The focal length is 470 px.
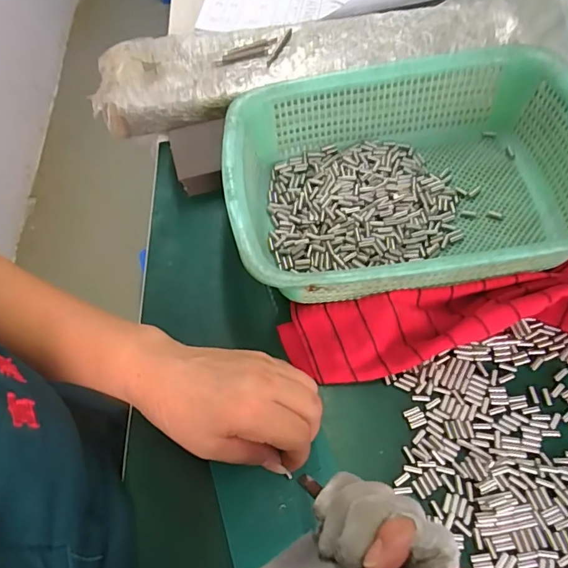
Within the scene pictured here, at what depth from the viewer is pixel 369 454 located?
13.48 inches

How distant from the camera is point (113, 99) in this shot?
49.1cm

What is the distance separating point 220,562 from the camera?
31.3cm

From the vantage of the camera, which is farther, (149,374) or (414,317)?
(414,317)

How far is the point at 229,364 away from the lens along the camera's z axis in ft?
1.03

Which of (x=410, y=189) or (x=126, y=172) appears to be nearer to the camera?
(x=410, y=189)

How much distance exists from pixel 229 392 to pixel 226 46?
40.6 centimetres

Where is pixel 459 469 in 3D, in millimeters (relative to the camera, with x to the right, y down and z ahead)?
(126, 135, 332)

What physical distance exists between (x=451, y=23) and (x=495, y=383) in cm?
39.6

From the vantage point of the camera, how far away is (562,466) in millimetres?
331

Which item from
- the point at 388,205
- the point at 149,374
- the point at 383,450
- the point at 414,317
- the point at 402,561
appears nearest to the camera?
the point at 402,561

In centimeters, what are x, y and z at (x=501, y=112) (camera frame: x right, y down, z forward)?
(20.6, -16.0, 48.0)

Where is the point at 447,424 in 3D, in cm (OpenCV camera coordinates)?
(12.3, 10.7, 35.1)

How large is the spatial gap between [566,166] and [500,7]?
0.23 meters

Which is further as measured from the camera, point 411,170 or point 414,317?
point 411,170

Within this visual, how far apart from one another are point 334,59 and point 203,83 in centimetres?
14.0

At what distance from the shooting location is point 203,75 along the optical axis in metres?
0.51

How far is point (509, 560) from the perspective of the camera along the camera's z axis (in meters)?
0.30

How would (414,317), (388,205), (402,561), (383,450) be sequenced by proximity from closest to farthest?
(402,561) → (383,450) → (414,317) → (388,205)

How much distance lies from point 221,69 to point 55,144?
135.7 cm

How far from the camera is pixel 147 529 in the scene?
0.32 metres

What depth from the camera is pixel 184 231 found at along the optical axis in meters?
0.46

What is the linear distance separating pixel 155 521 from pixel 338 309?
0.699ft
